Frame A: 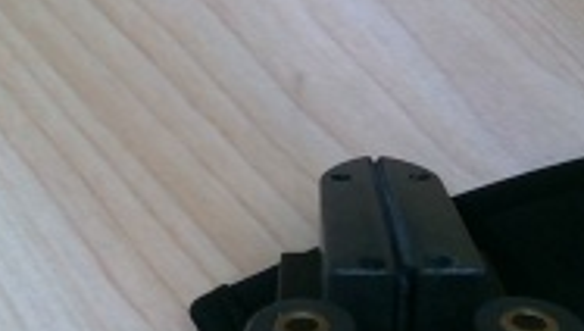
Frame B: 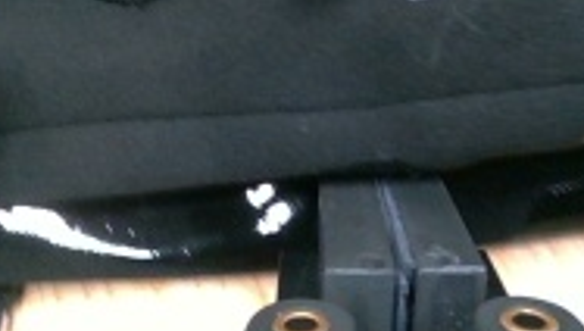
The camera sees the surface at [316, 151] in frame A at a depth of 12.4cm.
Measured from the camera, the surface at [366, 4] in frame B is 9.4cm away.
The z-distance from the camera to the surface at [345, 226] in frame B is 7.9cm.
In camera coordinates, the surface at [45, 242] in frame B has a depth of 9.9cm.
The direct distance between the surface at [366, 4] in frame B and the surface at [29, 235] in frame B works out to 5.8cm.
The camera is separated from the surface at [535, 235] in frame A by 9.7cm.
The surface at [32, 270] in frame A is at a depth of 12.0cm.
